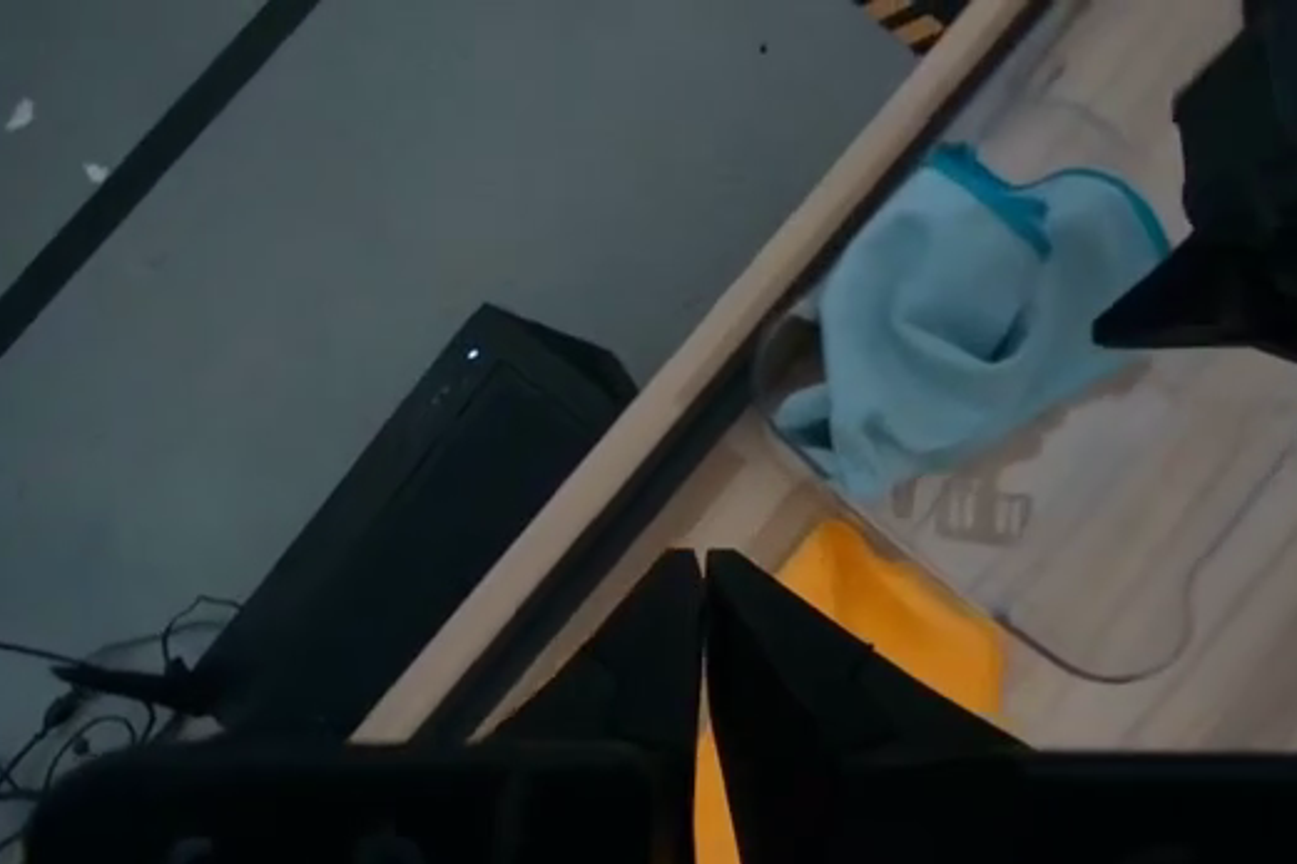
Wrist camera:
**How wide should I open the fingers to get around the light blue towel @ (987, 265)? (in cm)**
I'd say 10.7 centimetres.

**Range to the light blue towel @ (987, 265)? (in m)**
Approximately 0.324 metres.

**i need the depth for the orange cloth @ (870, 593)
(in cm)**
Approximately 35.4 centimetres.

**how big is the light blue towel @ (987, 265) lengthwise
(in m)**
0.165 metres end to end.

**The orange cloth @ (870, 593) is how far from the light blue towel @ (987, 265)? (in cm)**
Best guess: 14.6 centimetres.

